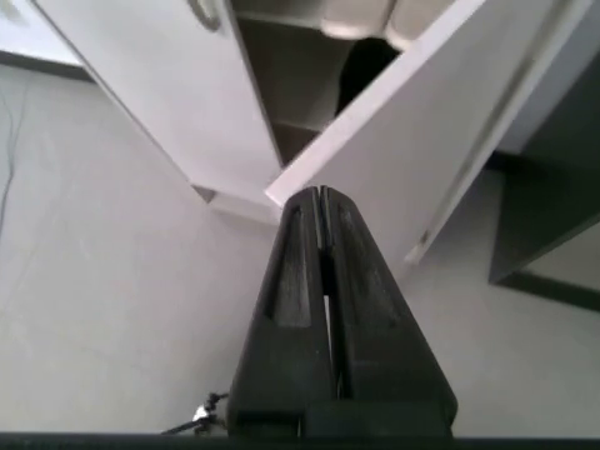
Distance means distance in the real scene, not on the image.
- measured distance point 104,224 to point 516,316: 105.8 cm.
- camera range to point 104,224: 111.4 cm.
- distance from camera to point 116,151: 117.7 cm.
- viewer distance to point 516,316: 90.3 cm.
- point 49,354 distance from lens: 105.0 cm.
